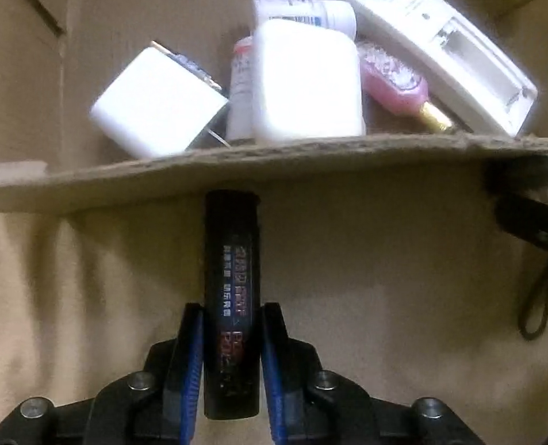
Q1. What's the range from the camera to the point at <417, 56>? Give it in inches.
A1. 5.6 in

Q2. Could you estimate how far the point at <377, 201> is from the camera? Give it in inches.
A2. 6.1 in

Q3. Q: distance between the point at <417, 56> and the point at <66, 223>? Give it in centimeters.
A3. 17.4 cm

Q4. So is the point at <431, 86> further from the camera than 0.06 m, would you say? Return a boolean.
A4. True

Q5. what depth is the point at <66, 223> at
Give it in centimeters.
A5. 13.1 cm

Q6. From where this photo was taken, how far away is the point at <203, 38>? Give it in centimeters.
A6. 15.1 cm

